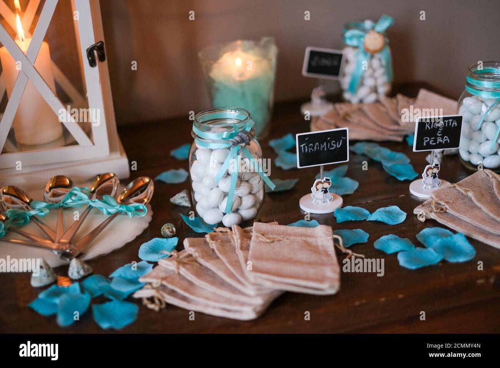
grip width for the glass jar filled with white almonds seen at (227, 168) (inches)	3.6
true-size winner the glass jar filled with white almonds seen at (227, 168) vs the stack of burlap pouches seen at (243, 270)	stack of burlap pouches
